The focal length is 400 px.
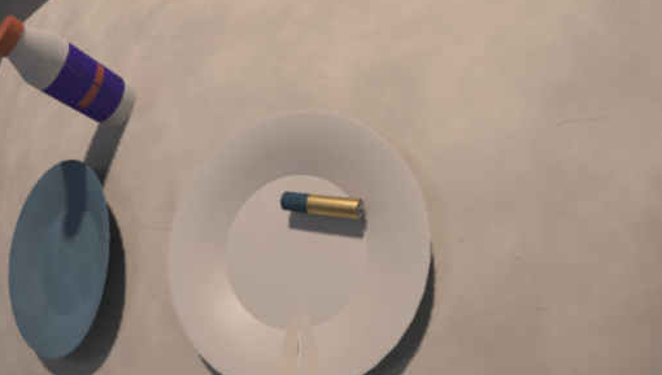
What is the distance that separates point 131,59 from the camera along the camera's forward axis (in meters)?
0.34

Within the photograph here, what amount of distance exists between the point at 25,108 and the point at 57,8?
18.5cm

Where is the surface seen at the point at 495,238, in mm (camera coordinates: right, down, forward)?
(80, 26, 187)

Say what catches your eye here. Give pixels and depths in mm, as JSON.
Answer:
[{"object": "plate", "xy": [297, 256], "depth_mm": 219}, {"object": "bottle", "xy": [65, 73], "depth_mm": 251}, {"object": "battery", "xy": [322, 205], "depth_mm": 207}]

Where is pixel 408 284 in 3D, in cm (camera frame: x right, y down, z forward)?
(3.5, 4.5, 18.1)

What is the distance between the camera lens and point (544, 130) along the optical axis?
18.9 centimetres

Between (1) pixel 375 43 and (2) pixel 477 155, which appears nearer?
(2) pixel 477 155

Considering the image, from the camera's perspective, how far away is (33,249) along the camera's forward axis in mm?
313

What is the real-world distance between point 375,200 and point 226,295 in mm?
103

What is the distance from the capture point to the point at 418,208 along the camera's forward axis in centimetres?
18.7

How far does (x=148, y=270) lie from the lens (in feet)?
0.86

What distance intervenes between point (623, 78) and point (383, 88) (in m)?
0.14

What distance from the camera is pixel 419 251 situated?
0.18m

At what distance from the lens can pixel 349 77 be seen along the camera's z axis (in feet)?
0.80

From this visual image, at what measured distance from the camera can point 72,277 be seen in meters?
0.29

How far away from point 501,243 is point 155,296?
21.8 cm
